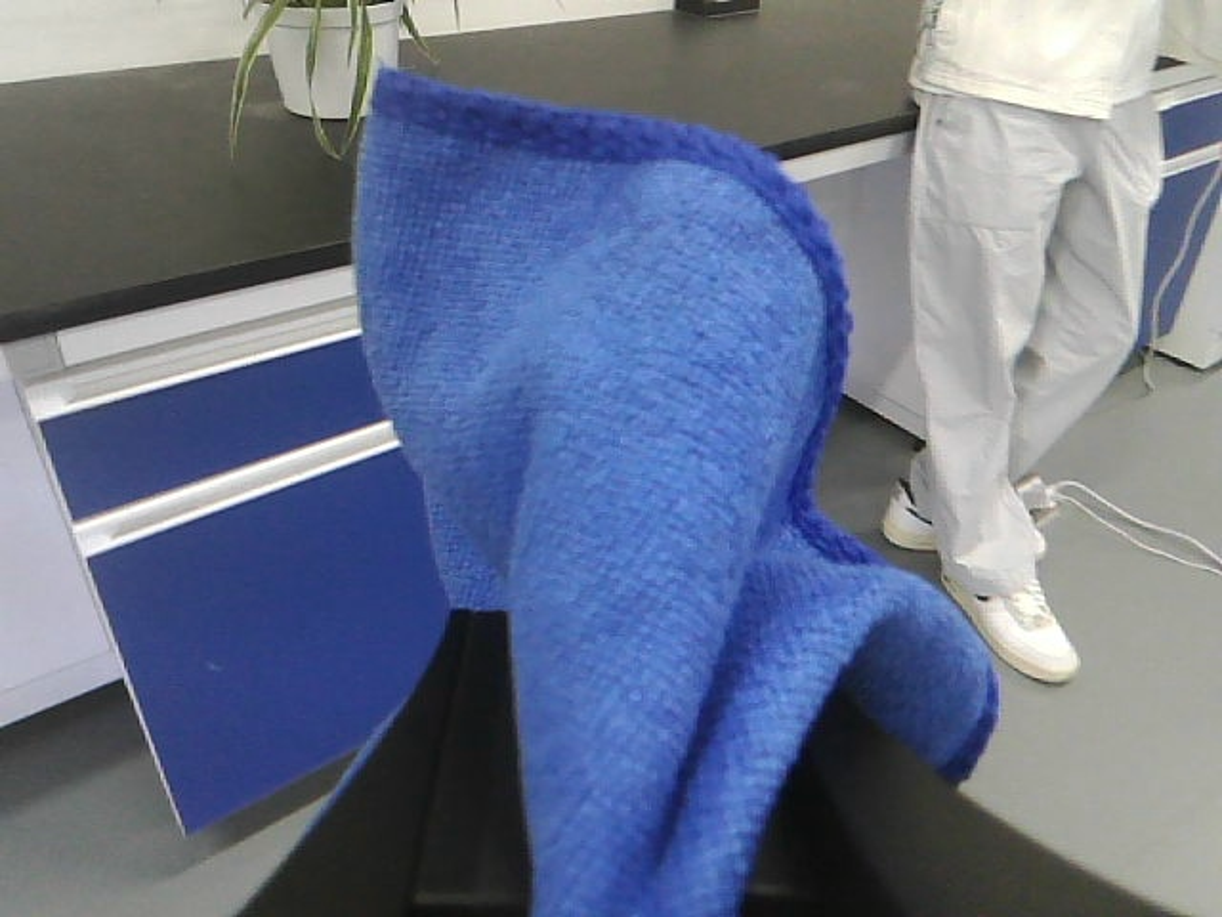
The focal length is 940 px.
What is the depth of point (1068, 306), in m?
1.365
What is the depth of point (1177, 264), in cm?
214.2
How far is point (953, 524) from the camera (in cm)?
145.8
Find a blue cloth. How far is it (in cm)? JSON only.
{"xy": [604, 316], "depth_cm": 9.7}
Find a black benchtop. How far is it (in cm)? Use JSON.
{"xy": [128, 211], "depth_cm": 90.2}
